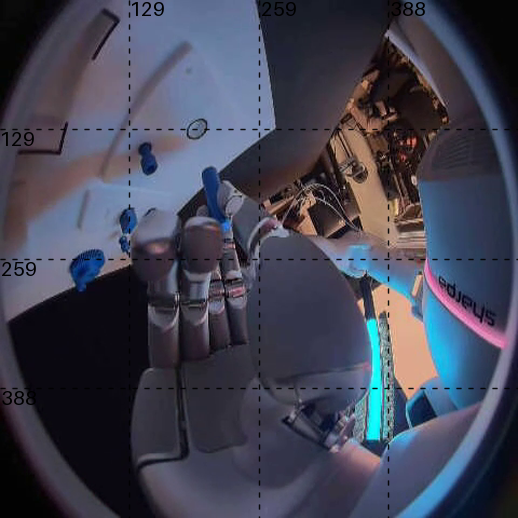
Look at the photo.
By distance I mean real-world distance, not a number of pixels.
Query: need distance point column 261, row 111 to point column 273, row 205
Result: Roughly 60.1 in in a straight line.
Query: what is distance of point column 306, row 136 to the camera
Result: 10.6 in.
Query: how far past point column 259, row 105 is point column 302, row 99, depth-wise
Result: Point column 302, row 99 is farther by 0.8 in.
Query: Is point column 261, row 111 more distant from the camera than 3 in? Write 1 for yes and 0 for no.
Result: 1
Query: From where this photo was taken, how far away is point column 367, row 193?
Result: That's 84.0 in.
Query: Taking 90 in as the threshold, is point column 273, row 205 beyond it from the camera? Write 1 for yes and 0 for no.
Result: 0
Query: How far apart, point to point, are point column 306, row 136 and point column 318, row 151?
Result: 7.0 in or so.
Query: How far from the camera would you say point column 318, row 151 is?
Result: Around 15.9 in.
